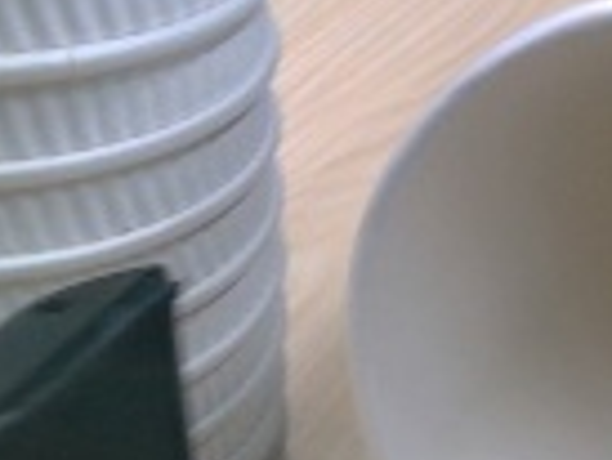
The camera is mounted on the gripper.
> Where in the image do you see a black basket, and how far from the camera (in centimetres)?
This photo doesn't show any black basket.
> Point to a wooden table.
431,37
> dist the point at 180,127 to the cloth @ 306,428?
I can't tell, because I don't see any cloth.
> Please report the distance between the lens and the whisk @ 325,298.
This photo doesn't show any whisk.
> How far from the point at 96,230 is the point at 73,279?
0.9 cm
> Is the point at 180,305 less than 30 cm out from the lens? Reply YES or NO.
YES
